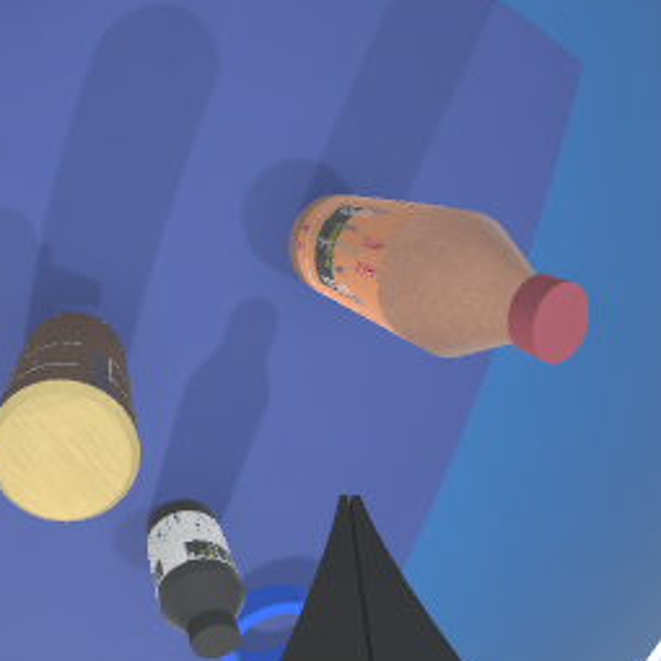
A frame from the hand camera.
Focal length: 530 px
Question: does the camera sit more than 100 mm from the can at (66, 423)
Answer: Yes

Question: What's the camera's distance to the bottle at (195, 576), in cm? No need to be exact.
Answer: 27 cm

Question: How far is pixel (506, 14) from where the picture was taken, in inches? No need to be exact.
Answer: 14 in

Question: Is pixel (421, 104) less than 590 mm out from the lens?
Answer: Yes

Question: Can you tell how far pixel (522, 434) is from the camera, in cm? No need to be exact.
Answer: 162 cm

